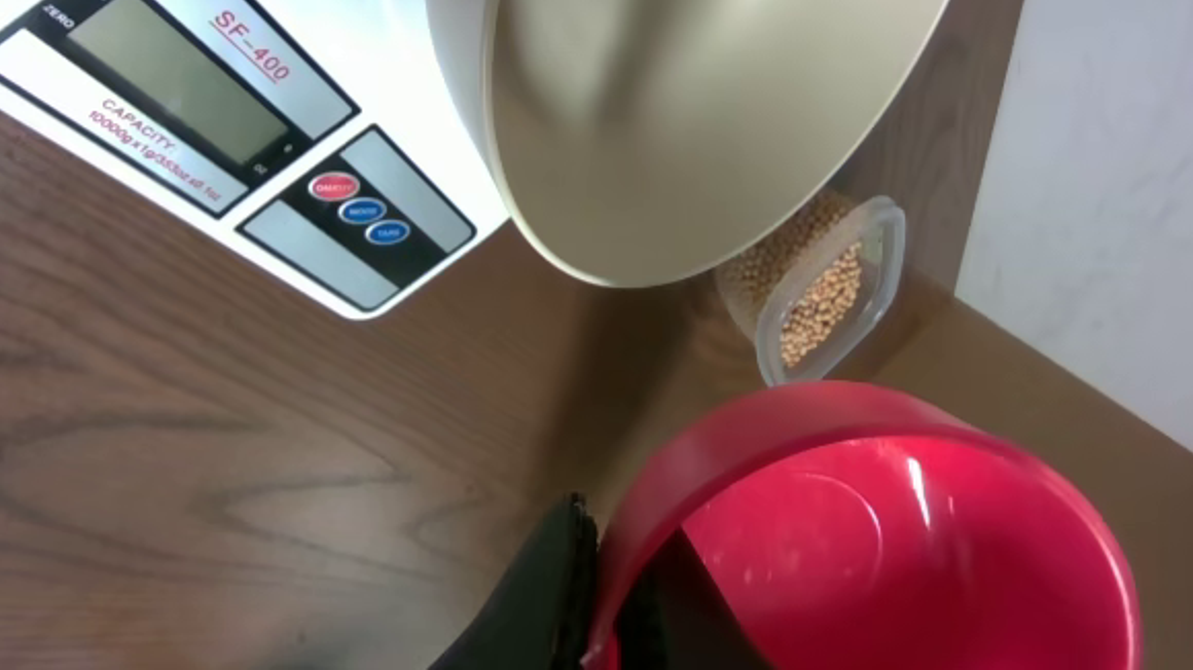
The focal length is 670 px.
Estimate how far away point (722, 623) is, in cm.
6.2
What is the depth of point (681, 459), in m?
0.081
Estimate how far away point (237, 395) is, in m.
0.267
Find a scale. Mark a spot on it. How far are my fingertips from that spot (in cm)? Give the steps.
Where the fingertips would meet: at (607, 537), depth ≈ 9.5 cm
Scale: at (354, 91), depth ≈ 19.7 cm
Forward = object depth − fingertip depth = 19.7 − 9.5 = 10.2 cm
Right of the fingertips ≈ -7.6 cm
Down from the fingertips ≈ -9.6 cm
Straight-line distance = √(forward² + right² + down²) = √(10.2² + (-7.6)² + (-9.6)²) = 15.9 cm
